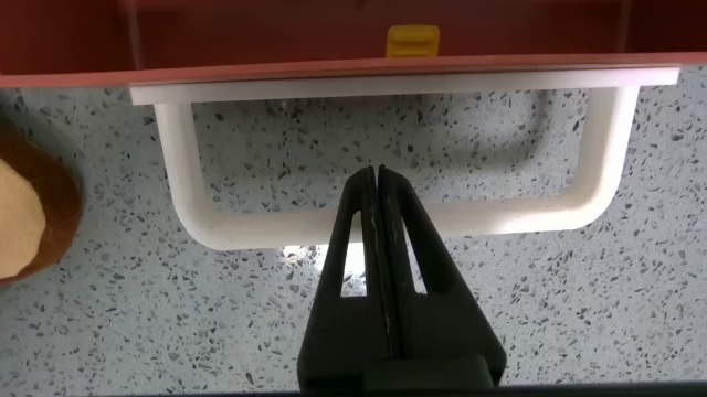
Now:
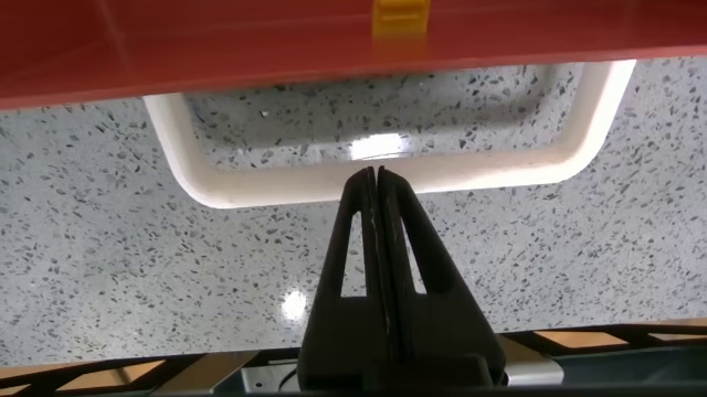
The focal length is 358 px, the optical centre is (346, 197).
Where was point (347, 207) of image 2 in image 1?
on the gripper
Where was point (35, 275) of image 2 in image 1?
out of view
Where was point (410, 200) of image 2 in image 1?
on the gripper
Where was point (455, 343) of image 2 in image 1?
on the gripper
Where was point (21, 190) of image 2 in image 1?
out of view
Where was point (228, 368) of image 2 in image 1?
out of view
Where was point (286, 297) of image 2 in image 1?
out of view
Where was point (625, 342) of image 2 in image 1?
out of view
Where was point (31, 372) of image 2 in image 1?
out of view
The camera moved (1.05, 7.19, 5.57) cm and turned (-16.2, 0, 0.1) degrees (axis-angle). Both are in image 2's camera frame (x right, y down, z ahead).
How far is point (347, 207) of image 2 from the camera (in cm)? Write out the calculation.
Same point in image 1: it moves with the camera, so can't triangulate
Depth by eye ~ 10.6 cm
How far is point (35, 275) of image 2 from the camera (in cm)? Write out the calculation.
Same point in image 1: out of view, so can't triangulate
Depth by eye ~ 18.0 cm
